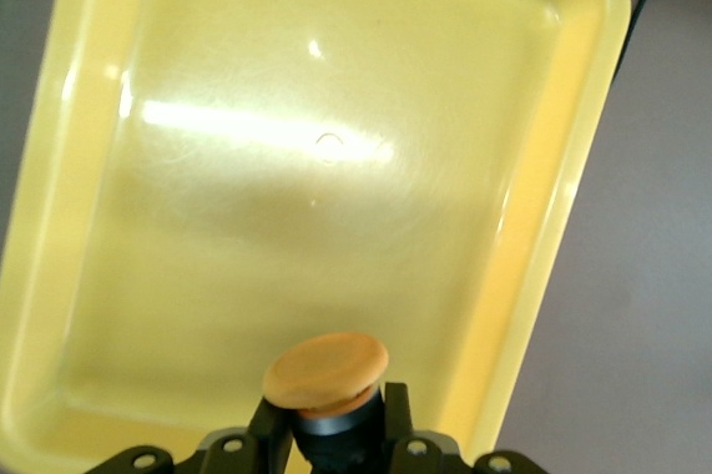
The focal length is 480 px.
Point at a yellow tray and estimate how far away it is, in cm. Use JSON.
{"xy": [298, 137], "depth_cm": 26.0}
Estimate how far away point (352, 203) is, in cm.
27.0
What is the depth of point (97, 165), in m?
0.24
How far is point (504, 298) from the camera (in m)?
0.28
